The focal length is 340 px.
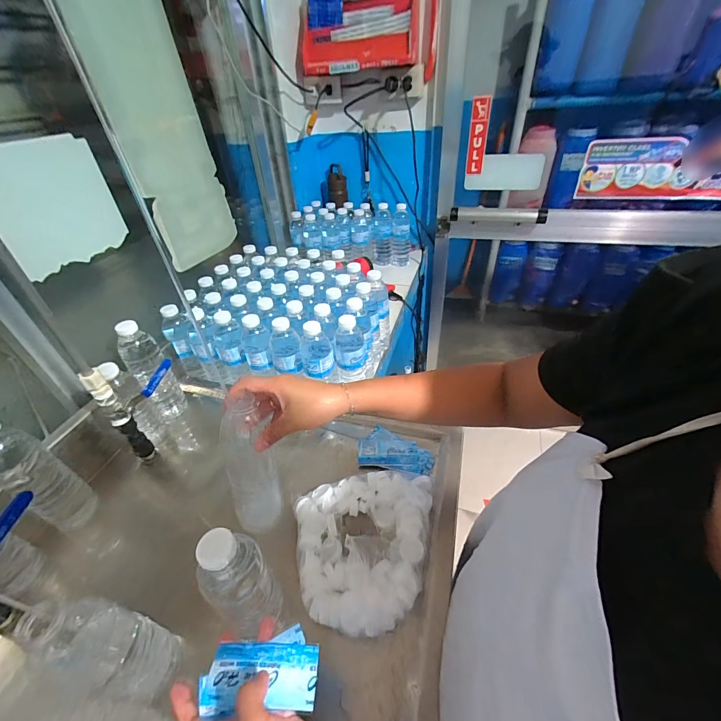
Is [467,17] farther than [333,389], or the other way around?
[467,17]

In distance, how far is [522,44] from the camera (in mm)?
1808

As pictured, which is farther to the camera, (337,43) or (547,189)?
(547,189)

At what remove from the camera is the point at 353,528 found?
49.8 centimetres

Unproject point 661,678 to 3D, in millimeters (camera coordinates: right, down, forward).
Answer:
(197, 208, 222)

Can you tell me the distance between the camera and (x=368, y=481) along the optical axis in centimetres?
52.0

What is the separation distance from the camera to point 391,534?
0.474 meters

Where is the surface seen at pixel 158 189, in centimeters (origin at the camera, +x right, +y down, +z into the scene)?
(-40.8, -34.5, 68.7)

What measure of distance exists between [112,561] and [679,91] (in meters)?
2.773

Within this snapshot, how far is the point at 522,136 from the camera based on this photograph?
1.767 meters

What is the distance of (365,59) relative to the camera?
3.010ft

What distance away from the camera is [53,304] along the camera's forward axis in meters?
0.729

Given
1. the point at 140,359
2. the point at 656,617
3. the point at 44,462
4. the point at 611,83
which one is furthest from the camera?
the point at 611,83

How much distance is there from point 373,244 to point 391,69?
46.3 centimetres

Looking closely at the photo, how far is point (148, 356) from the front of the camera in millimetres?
602

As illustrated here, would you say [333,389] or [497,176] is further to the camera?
[497,176]

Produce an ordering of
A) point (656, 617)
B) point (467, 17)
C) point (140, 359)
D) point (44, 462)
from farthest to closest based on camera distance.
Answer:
1. point (467, 17)
2. point (140, 359)
3. point (44, 462)
4. point (656, 617)

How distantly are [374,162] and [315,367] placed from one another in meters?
0.870

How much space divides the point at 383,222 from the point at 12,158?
35.57 inches

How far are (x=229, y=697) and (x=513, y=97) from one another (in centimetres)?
240.5

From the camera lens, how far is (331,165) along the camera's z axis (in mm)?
1171

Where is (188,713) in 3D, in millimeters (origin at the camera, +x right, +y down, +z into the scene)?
(-144, 297, 285)

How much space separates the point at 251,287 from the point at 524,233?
3.012ft
